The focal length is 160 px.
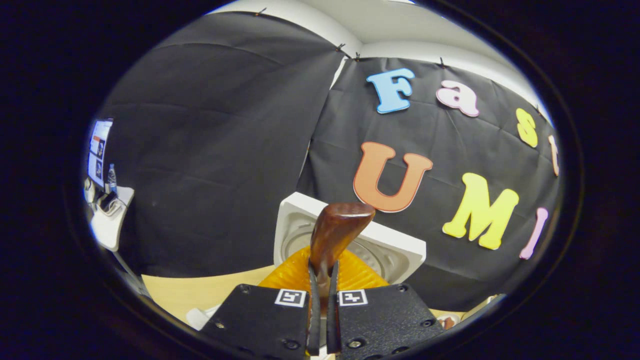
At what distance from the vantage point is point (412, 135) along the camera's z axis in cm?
59.7

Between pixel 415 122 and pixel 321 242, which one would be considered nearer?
pixel 321 242

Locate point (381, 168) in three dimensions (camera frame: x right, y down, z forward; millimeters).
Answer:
(254, -72, 649)

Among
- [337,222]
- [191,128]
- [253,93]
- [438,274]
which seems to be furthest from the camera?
[253,93]

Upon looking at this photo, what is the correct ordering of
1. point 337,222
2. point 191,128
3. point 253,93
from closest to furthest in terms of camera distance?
point 337,222 < point 191,128 < point 253,93

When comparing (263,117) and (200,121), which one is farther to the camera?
(263,117)

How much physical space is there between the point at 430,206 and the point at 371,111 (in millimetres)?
552

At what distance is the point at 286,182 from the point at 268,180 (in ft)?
0.306

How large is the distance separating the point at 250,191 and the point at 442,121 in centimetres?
101.8

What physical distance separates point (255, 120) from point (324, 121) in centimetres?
35.9

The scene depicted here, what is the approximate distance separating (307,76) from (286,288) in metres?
0.948

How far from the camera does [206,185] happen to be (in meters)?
0.664

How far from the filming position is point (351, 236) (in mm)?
90

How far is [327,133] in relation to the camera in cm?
72.6

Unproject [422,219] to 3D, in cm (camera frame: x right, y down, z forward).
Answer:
(40.6, 16.2, 53.8)

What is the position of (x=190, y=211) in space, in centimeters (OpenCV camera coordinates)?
(-66.1, 15.8, 60.0)

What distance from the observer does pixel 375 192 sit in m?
0.650

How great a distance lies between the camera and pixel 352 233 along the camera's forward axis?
88 millimetres

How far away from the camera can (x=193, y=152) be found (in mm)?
583

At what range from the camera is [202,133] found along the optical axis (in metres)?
0.588

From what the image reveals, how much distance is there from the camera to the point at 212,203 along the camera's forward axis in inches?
27.34

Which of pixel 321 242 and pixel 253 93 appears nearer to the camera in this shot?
pixel 321 242

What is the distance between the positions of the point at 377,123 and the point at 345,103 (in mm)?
193
